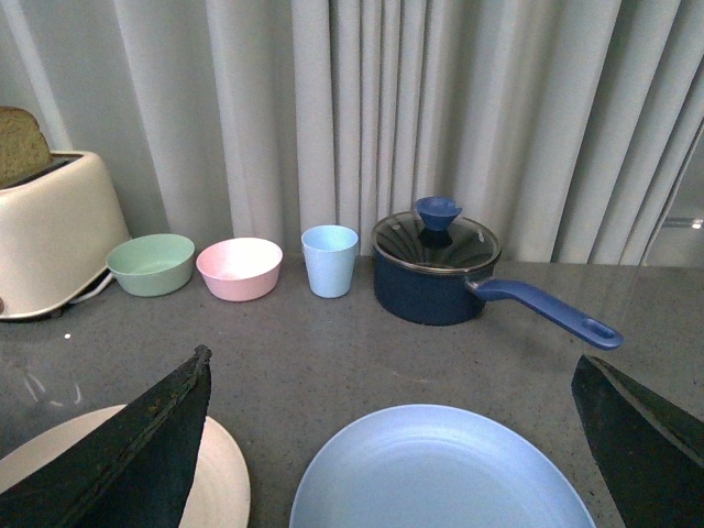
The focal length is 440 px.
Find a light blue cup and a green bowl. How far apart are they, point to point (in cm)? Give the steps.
Light blue cup: pixel (328, 277), depth ≈ 57.7 cm
Green bowl: pixel (143, 277), depth ≈ 57.5 cm
Difference across the image ≈ 24.4 cm
Depth difference = 57.7 - 57.5 = 0.2 cm
Distance = sqrt(difference across the image^2 + depth difference^2) = sqrt(24.4^2 + 0.2^2) = 24.4 cm
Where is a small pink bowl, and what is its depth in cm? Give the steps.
Location: (238, 268)
Opposite edges: (198, 269), (279, 269)
Size in the image = 279 - 198 = 81 px
Actual size ≈ 11.4 cm
Distance from the camera = focal length * actual size / size in the image = 440 * 11.4 / 81 = 61.9 cm
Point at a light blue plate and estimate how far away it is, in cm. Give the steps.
Location: (409, 466)
Opposite edges: (308, 466), (554, 466)
Size in the image = 554 - 308 = 246 px
Actual size ≈ 20.1 cm
Distance from the camera = focal length * actual size / size in the image = 440 * 20.1 / 246 = 36.0 cm
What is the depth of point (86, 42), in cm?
58.0
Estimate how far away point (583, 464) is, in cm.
38.8
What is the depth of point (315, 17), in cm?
50.8
